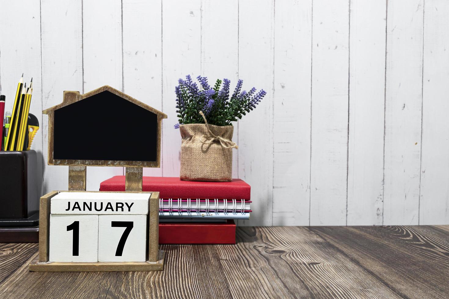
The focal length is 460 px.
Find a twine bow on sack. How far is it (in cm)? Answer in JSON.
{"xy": [217, 138], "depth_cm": 61.0}
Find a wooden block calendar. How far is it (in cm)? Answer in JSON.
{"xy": [102, 212], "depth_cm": 48.1}
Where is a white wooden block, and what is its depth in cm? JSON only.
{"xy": [100, 203], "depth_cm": 48.2}
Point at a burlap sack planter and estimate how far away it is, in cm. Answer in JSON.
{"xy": [206, 152], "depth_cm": 60.4}
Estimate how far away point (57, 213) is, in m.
0.478
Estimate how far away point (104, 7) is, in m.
0.669
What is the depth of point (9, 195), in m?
0.567
